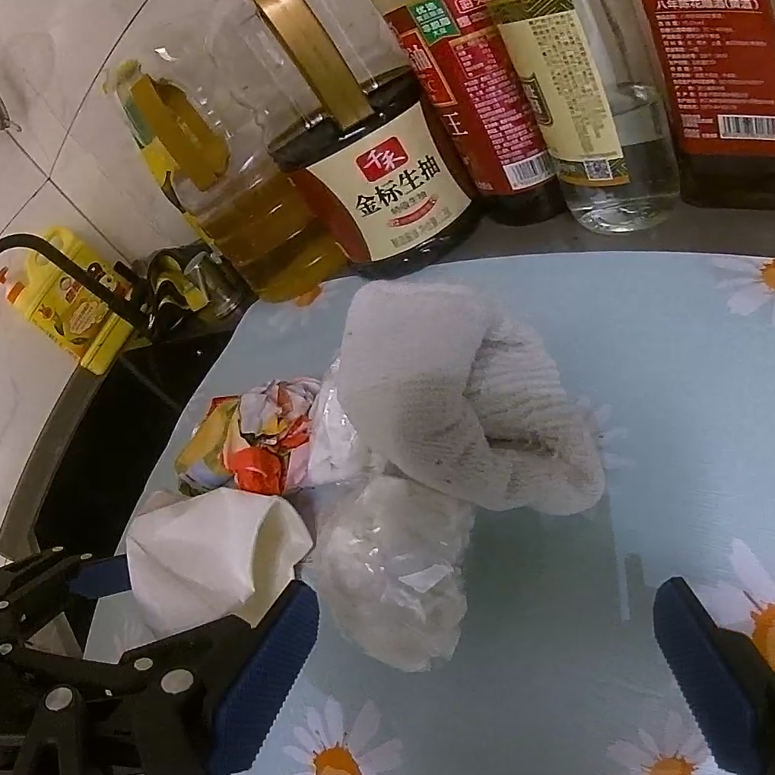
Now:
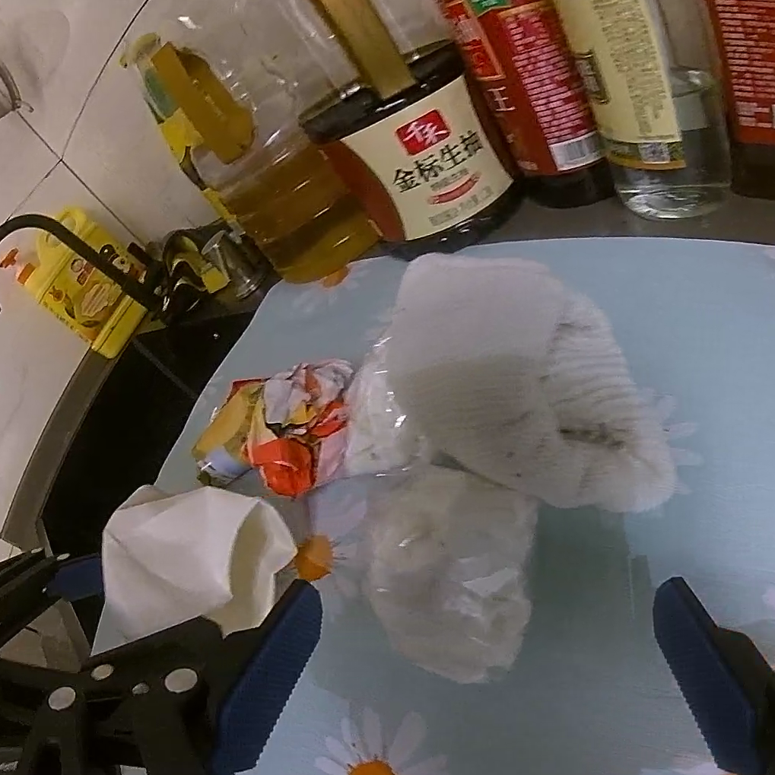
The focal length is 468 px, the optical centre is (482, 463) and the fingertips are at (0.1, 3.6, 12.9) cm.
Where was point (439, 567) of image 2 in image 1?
[380, 564]
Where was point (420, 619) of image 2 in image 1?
[366, 612]
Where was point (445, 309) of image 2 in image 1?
[384, 332]
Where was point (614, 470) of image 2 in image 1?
[544, 475]
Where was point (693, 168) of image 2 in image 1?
[639, 182]
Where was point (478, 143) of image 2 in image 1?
[434, 167]
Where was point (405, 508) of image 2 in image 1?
[354, 512]
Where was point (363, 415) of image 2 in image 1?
[322, 429]
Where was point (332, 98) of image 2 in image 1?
[298, 127]
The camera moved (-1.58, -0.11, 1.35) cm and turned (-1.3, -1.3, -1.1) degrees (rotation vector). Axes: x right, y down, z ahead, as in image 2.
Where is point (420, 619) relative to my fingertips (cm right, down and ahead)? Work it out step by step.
In image 1: (366, 612)
Lens distortion: too large to triangulate
Depth by eye ≈ 11.7 cm
Right of the camera ≈ -1.6 cm
Down from the camera ≈ 4.1 cm
From the fingertips = (right, down, depth) - fingertips = (-1.6, 4.1, 11.7) - (0.1, 3.6, 12.9) = (-1.7, 0.5, -1.2) cm
Between the fingers? yes
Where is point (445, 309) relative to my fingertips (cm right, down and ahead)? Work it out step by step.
In image 1: (384, 332)
Lens distortion: small
With the camera's turn undone = (384, 332) rotated by (1.3, 1.3, 1.1) degrees = (397, 319)
Parallax in x = 397 - 445 = -48 px
Pixels from centre = 397 - 482 = -85 px
Depth = (focal length × move right - pixels from centre × move ahead) / parallax = (468 × (-1.58) - (-85) × 1.35) / (-48) = (-739.44 - (-114.75)) / (-48) = -624.69 / (-48) = 13.0 cm
Right of the camera = (x - centre x) × depth / focal length = (445 - 482) × 13.0 / 468 = -1.0 cm
Down from the camera = (y - centre y) × depth / focal length = (309 - 463) × 13.0 / 468 = -4.3 cm
From the fingertips = (right, down, depth) - fingertips = (-1.0, -4.3, 13.0) - (0.1, 3.6, 12.9) = (-1.1, -7.9, 0.1) cm
Between the fingers? no
